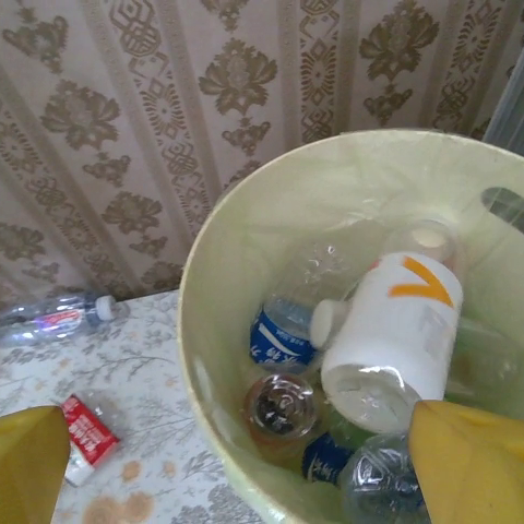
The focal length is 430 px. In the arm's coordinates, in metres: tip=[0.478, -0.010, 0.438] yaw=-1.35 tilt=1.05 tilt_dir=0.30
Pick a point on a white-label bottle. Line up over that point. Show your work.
White-label bottle: at (386, 360)
Spot straight below the gripper: (278, 494)
Gap right in the picture ≈ 0.066 m
Gap up in the picture ≈ 0.067 m
Picture right, in the arm's axes = (cos(yaw), sin(yaw)) = (cos(-1.35), sin(-1.35)) = (0.219, -0.976)
Picture up, in the arm's axes = (-sin(yaw), cos(yaw)) = (0.976, 0.219)
Move = gap right × picture right + gap up × picture up = 0.066 × (0.219, -0.976) + 0.067 × (0.976, 0.219) = (0.080, -0.050) m
Target = tip + move = (0.478, -0.010) + (0.080, -0.050) = (0.558, -0.060) m
Distance to move = √(0.080² + (-0.050)²) = 0.094 m
Already lined up (within 0.02 m)? 0.094 ≥ 0.02, so no
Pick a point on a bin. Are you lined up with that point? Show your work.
Bin: at (512, 210)
Spot straight below the gripper: (278, 494)
Gap right in the picture ≈ 0.171 m
Gap up in the picture ≈ 0.164 m
Picture right, in the arm's axes = (cos(yaw), sin(yaw)) = (cos(-1.35), sin(-1.35)) = (0.219, -0.976)
Picture up, in the arm's axes = (-sin(yaw), cos(yaw)) = (0.976, 0.219)
Move = gap right × picture right + gap up × picture up = 0.171 × (0.219, -0.976) + 0.164 × (0.976, 0.219) = (0.198, -0.131) m
Target = tip + move = (0.478, -0.010) + (0.198, -0.131) = (0.676, -0.141) m
Distance to move = √(0.198² + (-0.131)²) = 0.237 m
Lined up (within 0.02 m)? 0.237 ≥ 0.02, so no
